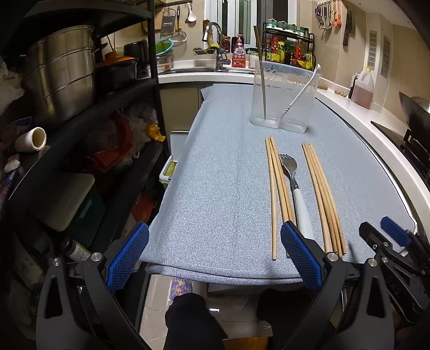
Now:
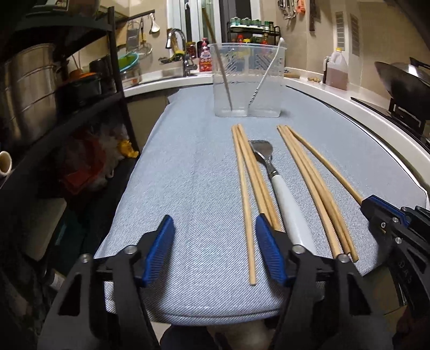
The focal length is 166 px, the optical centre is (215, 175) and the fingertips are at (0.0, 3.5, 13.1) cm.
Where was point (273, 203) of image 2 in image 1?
[291, 209]
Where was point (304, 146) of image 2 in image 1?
[321, 166]
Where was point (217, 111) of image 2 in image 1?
[252, 118]
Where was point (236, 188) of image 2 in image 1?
[267, 193]
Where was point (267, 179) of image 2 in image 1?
[289, 190]
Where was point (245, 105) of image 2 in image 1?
[277, 117]
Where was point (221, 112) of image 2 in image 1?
[256, 120]
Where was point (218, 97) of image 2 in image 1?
[255, 106]
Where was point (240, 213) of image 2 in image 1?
[269, 211]
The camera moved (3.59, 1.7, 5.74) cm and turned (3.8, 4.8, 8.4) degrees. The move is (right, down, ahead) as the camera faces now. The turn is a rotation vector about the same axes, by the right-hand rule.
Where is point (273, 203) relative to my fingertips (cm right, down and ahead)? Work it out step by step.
In image 1: (291, 209)
Lens distortion: small
Without the rotation = (291, 209) rotated by (-3.8, -4.8, -8.4) degrees = (280, 209)
Shift in x = 280 − 273 = 7 px, too small to triangulate
Estimated depth ≈ 13.7 cm
Right of the camera ≈ 5.0 cm
Down from the camera ≈ 2.5 cm
Offset = (right, down, depth) − fingertips = (5.0, 2.5, 13.7) − (0.0, 3.5, 13.1) = (5.0, -1.0, 0.6) cm
If I closed now, would that point be between the fingertips? no
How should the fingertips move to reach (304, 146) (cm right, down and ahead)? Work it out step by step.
In image 1: (321, 166)
Lens distortion: too large to triangulate
Estimated depth ≈ 22.0 cm
Right of the camera ≈ 13.4 cm
Down from the camera ≈ -4.2 cm
Offset = (right, down, depth) − fingertips = (13.4, -4.2, 22.0) − (0.0, 3.5, 13.1) = (13.4, -7.7, 8.9) cm
If I closed now, would that point be between the fingertips? no
